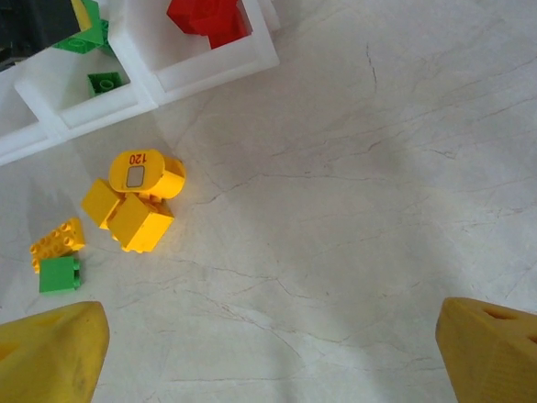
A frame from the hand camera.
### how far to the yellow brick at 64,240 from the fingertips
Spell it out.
Three hundred thirty-four millimetres

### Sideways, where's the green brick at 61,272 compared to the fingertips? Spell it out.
One hundred ninety-nine millimetres left

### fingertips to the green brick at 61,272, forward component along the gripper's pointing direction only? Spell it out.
Two hundred two millimetres

